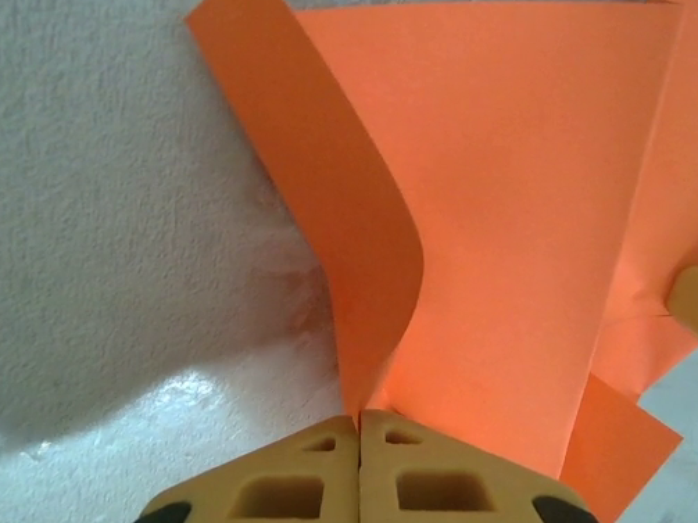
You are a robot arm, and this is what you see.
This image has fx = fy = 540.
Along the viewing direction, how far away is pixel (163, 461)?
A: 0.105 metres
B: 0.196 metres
A
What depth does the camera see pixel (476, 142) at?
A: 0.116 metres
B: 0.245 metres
A
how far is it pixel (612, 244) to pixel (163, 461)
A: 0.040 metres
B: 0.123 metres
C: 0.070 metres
B
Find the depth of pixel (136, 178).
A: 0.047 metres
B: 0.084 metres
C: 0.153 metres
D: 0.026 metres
B
